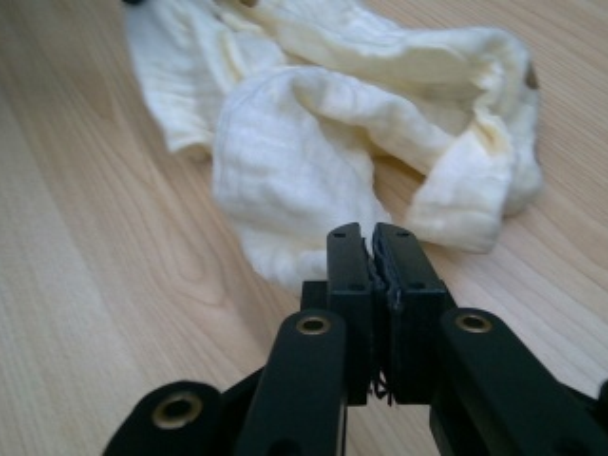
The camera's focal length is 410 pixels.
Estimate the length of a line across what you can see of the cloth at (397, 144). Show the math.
Real size ≈ 15.0 cm
Edge pixels: (168, 144), (534, 144)
Size in the image = 534 - 168 = 366 px
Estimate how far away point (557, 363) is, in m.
0.141
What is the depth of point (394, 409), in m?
0.136
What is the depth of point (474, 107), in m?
0.161
